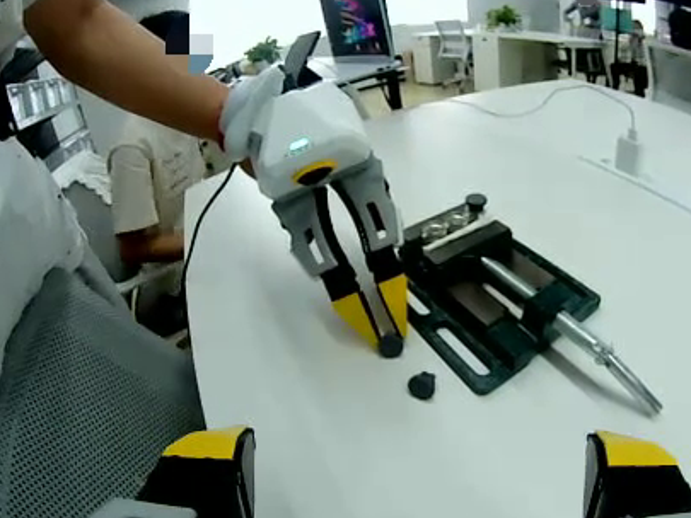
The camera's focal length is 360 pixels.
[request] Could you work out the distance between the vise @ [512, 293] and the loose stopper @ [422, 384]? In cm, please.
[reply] 9.4cm
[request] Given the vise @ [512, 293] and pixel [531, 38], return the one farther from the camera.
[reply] pixel [531, 38]
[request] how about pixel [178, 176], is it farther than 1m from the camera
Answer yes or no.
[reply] no
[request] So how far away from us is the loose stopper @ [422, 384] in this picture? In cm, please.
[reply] 22.5cm
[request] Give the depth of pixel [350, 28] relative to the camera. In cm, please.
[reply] 84.0cm
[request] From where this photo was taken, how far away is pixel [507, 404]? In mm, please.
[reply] 206mm
